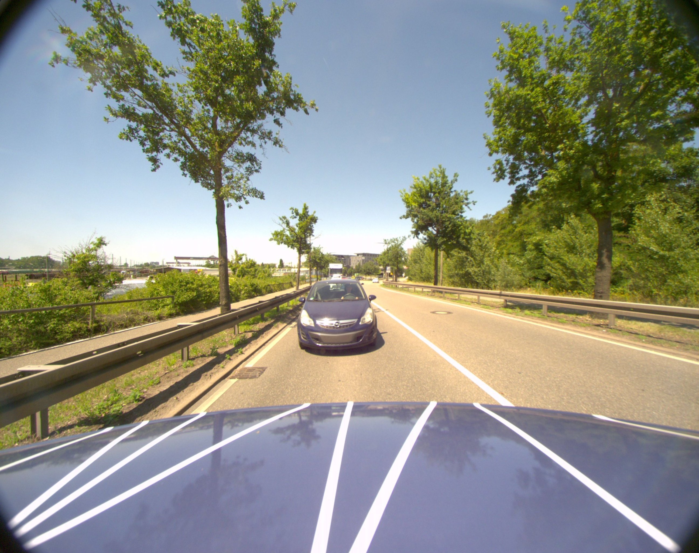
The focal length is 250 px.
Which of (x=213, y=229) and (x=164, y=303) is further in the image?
(x=164, y=303)

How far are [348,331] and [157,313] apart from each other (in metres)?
7.98

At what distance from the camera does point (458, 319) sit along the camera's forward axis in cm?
882

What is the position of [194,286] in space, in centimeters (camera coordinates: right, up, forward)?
(-681, -30, 1069)

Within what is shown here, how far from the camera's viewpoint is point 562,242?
1629 centimetres

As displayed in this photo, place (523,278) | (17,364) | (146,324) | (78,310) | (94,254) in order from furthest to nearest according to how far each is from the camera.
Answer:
(523,278) → (94,254) → (146,324) → (78,310) → (17,364)

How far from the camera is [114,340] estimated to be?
6.28 meters

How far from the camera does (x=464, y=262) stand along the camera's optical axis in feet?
79.4

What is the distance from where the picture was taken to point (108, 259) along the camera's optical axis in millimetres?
13757

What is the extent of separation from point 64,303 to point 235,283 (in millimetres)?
9718

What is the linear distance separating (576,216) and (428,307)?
266 inches

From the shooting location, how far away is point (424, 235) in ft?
66.7

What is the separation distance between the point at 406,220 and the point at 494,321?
12782 millimetres

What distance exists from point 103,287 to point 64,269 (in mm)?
2063

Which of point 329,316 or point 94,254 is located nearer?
point 329,316

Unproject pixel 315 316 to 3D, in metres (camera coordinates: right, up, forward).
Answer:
(-0.72, -0.75, 5.01)

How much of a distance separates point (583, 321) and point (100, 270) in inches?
810

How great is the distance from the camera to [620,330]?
21.4ft

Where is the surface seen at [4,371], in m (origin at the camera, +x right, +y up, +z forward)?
(-6.06, -1.61, 4.29)

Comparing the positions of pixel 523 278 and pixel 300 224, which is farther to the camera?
pixel 523 278

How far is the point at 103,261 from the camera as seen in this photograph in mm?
12827

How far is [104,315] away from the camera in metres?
8.24

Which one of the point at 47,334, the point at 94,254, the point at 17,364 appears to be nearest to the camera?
the point at 17,364
